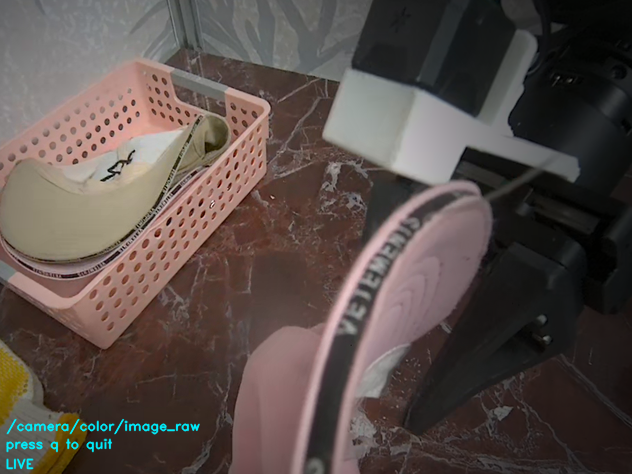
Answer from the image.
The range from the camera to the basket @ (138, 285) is 42 centimeters.
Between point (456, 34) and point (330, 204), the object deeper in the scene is point (330, 204).
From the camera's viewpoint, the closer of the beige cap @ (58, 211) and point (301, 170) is the beige cap @ (58, 211).
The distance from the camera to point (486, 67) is 13 centimeters.
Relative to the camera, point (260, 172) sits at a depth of 55 centimeters.
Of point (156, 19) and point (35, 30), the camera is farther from point (156, 19).
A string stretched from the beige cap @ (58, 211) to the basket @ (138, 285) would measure 9 centimeters.
